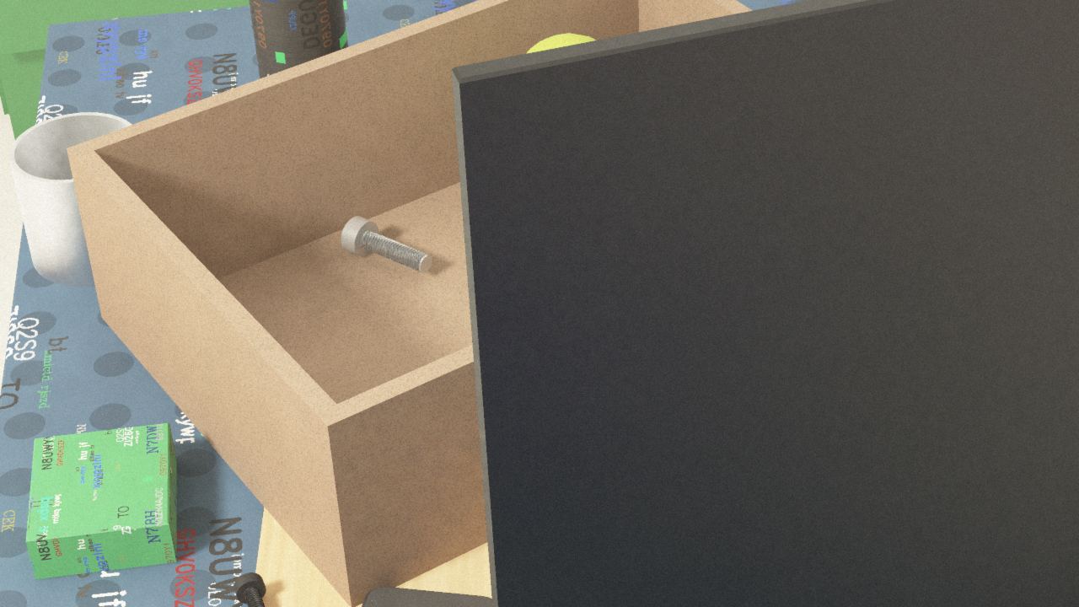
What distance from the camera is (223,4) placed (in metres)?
2.643

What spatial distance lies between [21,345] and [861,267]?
0.738 m

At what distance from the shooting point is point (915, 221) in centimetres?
63.4

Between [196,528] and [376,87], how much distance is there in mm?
311

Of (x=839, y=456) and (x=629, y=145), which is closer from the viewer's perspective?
(x=629, y=145)

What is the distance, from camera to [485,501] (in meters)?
0.656

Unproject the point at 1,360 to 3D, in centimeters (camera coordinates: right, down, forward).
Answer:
(-60.8, 6.4, 240.9)

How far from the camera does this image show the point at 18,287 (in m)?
1.303

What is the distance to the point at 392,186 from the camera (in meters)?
1.337

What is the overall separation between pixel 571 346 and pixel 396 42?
27.09 inches

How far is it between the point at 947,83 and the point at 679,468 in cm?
14.6

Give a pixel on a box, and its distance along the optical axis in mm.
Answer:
[103,501], 1102 mm

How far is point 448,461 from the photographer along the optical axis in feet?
3.470

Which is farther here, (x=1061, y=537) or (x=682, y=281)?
(x=1061, y=537)

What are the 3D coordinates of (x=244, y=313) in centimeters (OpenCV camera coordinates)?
(-14.8, 0.5, 107.1)

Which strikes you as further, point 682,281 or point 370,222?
point 370,222

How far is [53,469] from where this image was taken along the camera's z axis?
112.3 centimetres

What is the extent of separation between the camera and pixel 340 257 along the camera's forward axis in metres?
1.307
